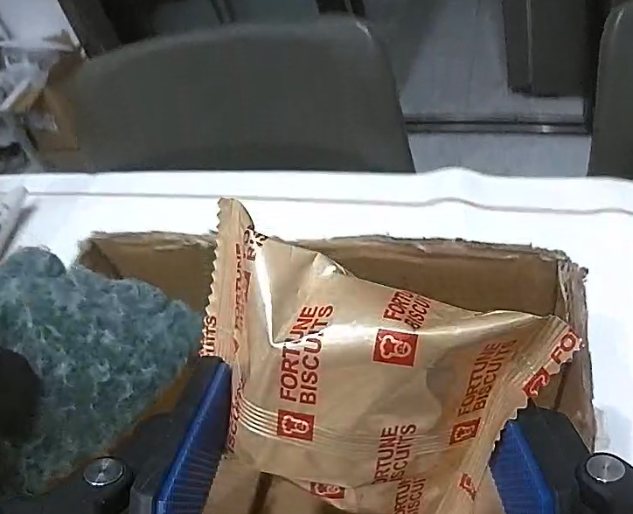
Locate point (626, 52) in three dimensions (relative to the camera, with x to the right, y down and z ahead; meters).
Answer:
(0.249, -0.163, 0.360)

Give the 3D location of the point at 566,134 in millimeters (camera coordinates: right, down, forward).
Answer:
(746, -363, 1463)

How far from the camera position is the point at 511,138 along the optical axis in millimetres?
1520

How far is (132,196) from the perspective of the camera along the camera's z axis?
52.8 centimetres

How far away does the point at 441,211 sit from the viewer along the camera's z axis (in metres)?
0.408

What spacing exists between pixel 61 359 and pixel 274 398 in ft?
0.225

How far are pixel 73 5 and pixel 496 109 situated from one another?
134.7cm

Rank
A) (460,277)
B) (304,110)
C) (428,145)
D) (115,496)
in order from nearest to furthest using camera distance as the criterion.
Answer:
1. (115,496)
2. (460,277)
3. (304,110)
4. (428,145)

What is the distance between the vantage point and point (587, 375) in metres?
0.151

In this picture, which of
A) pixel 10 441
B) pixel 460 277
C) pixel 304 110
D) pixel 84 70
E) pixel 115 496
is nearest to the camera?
pixel 115 496

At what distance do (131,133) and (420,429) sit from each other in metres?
0.525

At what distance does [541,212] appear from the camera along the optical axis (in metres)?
0.380

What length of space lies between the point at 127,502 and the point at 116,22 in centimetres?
174.6

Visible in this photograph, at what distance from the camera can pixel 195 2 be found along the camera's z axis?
1.421 meters

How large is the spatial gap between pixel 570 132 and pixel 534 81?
19.3 centimetres

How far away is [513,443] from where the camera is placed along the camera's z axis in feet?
0.280

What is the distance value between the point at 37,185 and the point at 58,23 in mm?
1148

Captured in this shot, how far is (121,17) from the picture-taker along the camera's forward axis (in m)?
1.504

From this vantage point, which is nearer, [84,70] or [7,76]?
[84,70]

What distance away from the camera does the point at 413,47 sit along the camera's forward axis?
1905 millimetres

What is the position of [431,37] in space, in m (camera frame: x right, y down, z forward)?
(0.438, -0.847, 1.926)

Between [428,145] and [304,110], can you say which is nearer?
[304,110]

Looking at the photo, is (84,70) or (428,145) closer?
(84,70)
